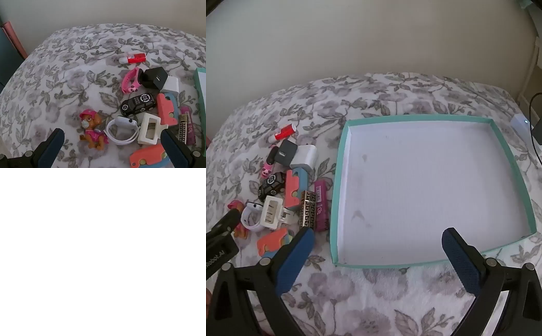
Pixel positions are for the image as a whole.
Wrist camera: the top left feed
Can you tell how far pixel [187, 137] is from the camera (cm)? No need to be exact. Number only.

15

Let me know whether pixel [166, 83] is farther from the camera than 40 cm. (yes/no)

No

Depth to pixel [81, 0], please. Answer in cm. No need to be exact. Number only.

51

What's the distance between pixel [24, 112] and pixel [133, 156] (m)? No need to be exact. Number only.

0.35

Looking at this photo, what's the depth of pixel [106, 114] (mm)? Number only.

230

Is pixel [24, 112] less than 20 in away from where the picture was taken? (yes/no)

Yes

